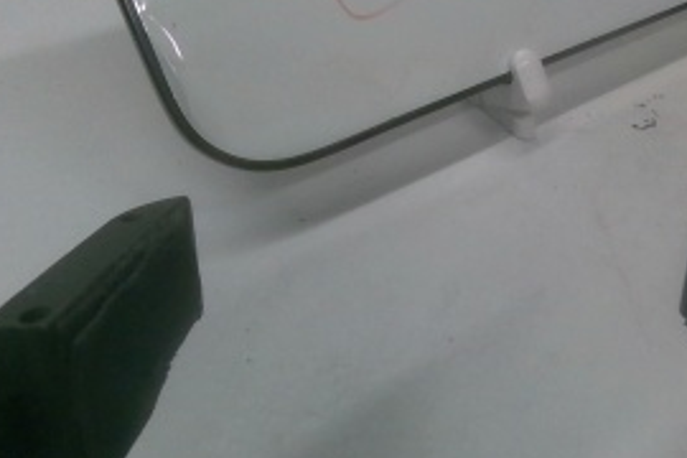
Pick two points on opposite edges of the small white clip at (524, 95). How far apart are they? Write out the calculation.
True span ~ 2.6 cm
Endpoints: (501, 123), (545, 73)
Span in pixels = sqrt((545 - 501)**2 + (123 - 73)**2) = 67 px
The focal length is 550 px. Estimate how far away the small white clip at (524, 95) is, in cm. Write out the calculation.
Depth = focal length * true span / span in pixels = 550 * 2.6 / 67 = 21.3 cm
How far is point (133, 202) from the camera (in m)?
0.195
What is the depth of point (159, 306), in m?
0.078
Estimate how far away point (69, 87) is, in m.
0.237
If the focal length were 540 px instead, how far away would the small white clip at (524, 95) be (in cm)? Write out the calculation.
Depth = focal length * true span / span in pixels = 540 * 2.6 / 67 = 21.0 cm
